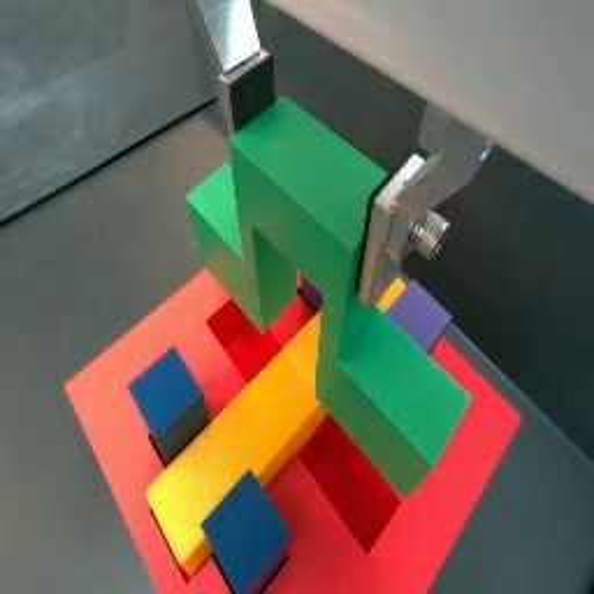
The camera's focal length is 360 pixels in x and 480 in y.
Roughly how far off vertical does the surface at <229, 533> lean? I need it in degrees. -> around 90°
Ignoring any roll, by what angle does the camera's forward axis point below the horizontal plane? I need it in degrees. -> around 55°
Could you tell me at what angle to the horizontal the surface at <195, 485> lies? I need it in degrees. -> around 1°
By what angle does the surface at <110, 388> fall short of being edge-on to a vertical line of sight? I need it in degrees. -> around 89°
